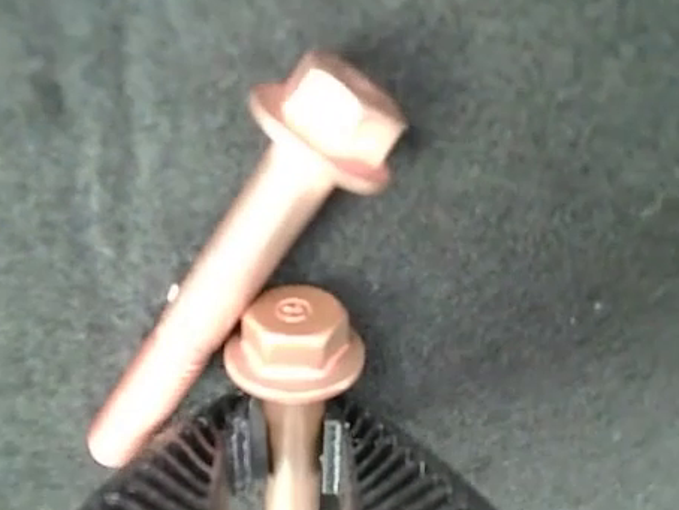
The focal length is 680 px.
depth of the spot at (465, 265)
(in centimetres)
12.2 centimetres
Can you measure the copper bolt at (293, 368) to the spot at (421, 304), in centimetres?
3.1 centimetres
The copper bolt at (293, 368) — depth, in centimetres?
10.5 centimetres
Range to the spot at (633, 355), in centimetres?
13.6 centimetres
